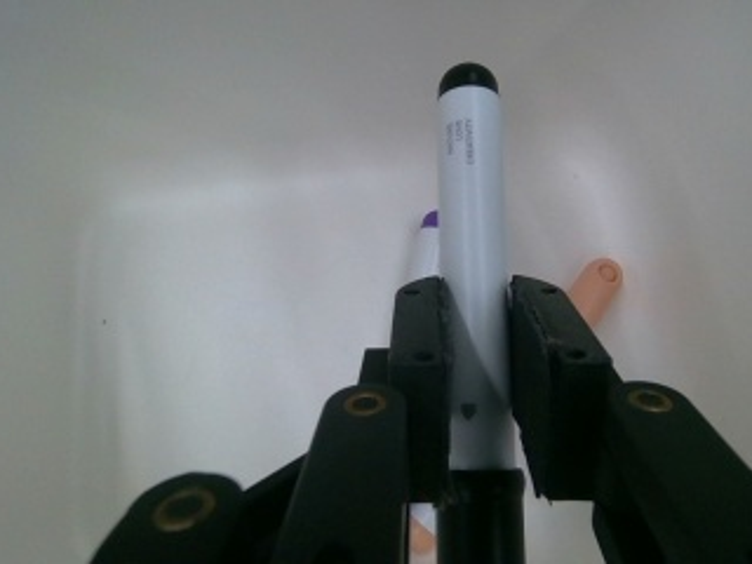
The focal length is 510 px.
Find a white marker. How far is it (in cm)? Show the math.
Position in the image: (471, 203)
Edges: (443, 268), (506, 265)
Apparent size = √((506 - 443)² + (268 - 265)²) = 63 px
Real size ≈ 1.3 cm
Distance = focal length × real size / apparent size = 510 × 1.3 / 63 = 10.5 cm
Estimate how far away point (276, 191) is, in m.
0.214
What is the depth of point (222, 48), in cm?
15.3
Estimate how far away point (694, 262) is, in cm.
18.0
